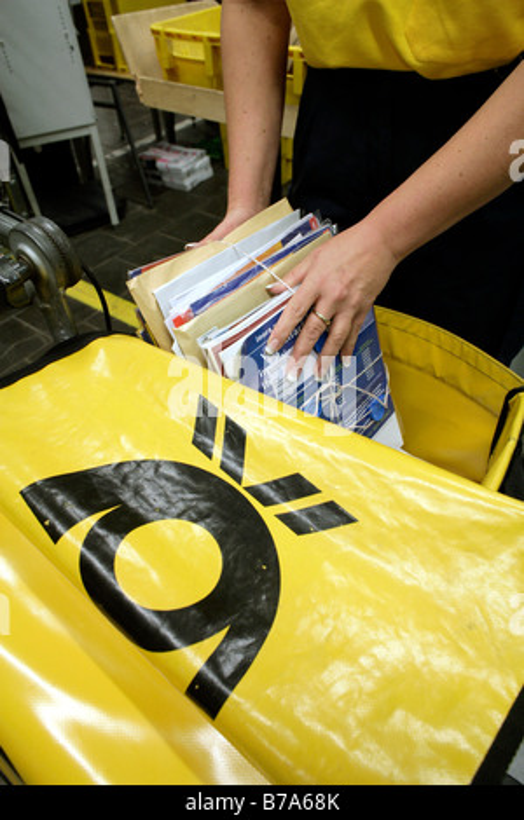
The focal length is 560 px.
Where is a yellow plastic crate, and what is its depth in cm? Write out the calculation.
Pixel: (205, 53)
Opposite edges: (154, 37), (303, 79)
Span in the image = √((303 − 154)² + (79 − 37)²) = 155 px
True span ≈ 42.0 cm
Distance from the camera = focal length × true span / span in the image = 560 × 42.0 / 155 = 151.7 cm
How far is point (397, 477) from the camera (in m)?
0.393
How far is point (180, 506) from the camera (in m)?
0.394
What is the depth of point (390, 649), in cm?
33.4
